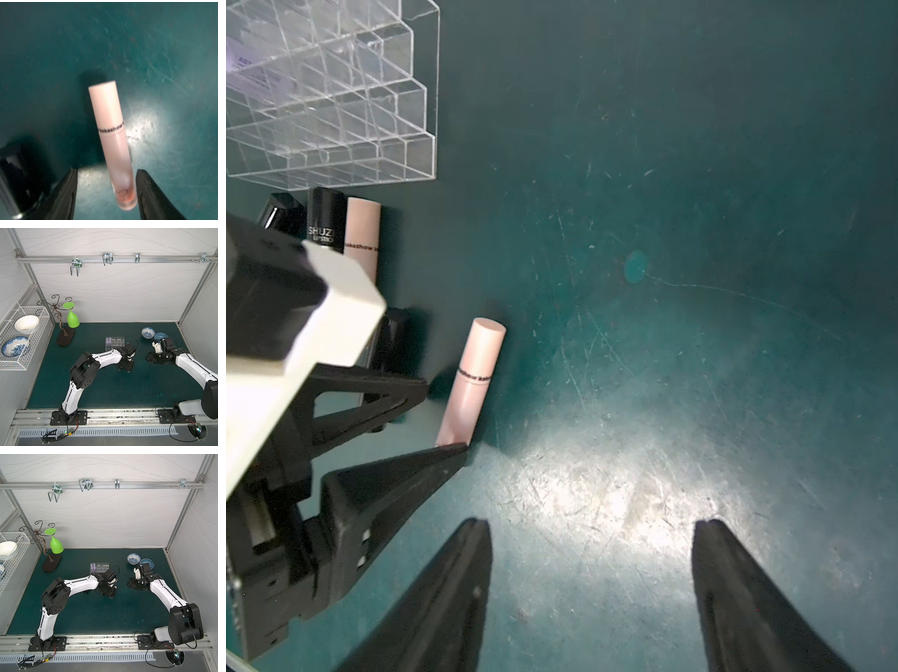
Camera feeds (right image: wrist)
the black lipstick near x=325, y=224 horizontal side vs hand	left
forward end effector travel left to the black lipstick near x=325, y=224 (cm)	19
